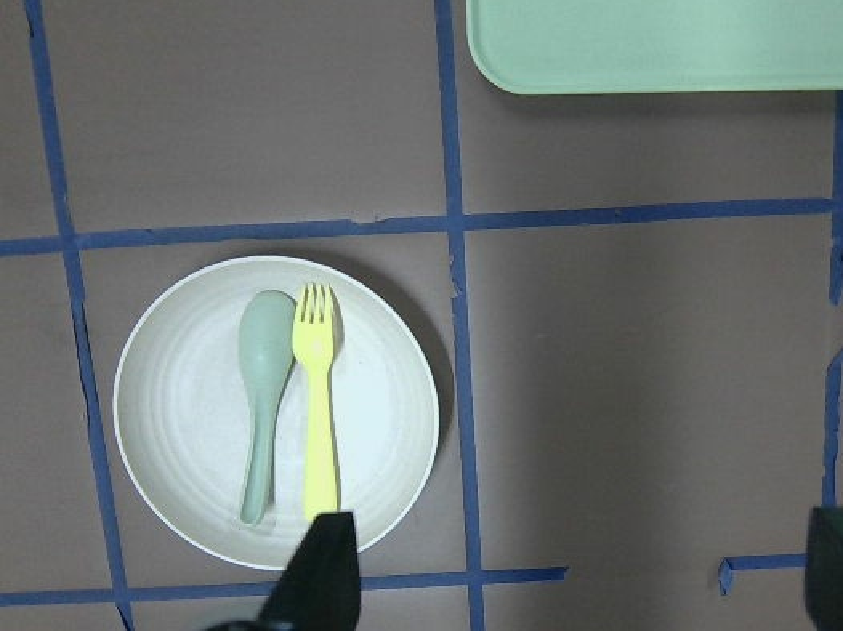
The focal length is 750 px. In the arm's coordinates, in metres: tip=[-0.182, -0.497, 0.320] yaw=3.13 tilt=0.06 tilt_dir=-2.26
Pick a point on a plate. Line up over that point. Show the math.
Plate: pixel (180, 394)
Spot straight below the gripper: (535, 329)
Gap right in the picture ≈ -0.230 m
Gap up in the picture ≈ -0.037 m
Picture right, in the arm's axes = (cos(yaw), sin(yaw)) = (cos(3.13), sin(3.13)) = (-1.000, 0.012)
Picture up, in the arm's axes = (-sin(yaw), cos(yaw)) = (-0.012, -1.000)
Move = gap right × picture right + gap up × picture up = -0.230 × (-1.000, 0.012) + (-0.037) × (-0.012, -1.000) = (0.230, 0.034) m
Target = tip + move = (-0.182, -0.497) + (0.230, 0.034) = (0.048, -0.463) m
Length of the move = √(0.230² + 0.034²) = 0.232 m
Lined up to begin with (within 0.02 m)? 0.232 ≥ 0.02, so no
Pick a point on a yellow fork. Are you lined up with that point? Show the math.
Yellow fork: pixel (314, 311)
Spot straight below the gripper: (535, 329)
Gap right in the picture ≈ -0.137 m
Gap up in the picture ≈ 0.015 m
Picture right, in the arm's axes = (cos(yaw), sin(yaw)) = (cos(3.13), sin(3.13)) = (-1.000, 0.012)
Picture up, in the arm's axes = (-sin(yaw), cos(yaw)) = (-0.012, -1.000)
Move = gap right × picture right + gap up × picture up = -0.137 × (-1.000, 0.012) + 0.015 × (-0.012, -1.000) = (0.137, -0.017) m
Target = tip + move = (-0.182, -0.497) + (0.137, -0.017) = (-0.045, -0.514) m
Length of the move = √(0.137² + (-0.017)²) = 0.138 m
Lined up (within 0.02 m)? 0.138 ≥ 0.02, so no
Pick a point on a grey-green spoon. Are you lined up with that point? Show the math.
Grey-green spoon: pixel (265, 330)
Spot straight below the gripper: (535, 329)
Gap right in the picture ≈ -0.168 m
Gap up in the picture ≈ 0.004 m
Picture right, in the arm's axes = (cos(yaw), sin(yaw)) = (cos(3.13), sin(3.13)) = (-1.000, 0.012)
Picture up, in the arm's axes = (-sin(yaw), cos(yaw)) = (-0.012, -1.000)
Move = gap right × picture right + gap up × picture up = -0.168 × (-1.000, 0.012) + 0.004 × (-0.012, -1.000) = (0.168, -0.006) m
Target = tip + move = (-0.182, -0.497) + (0.168, -0.006) = (-0.014, -0.503) m
Length of the move = √(0.168² + (-0.006)²) = 0.168 m
Lined up (within 0.02 m)? 0.168 ≥ 0.02, so no
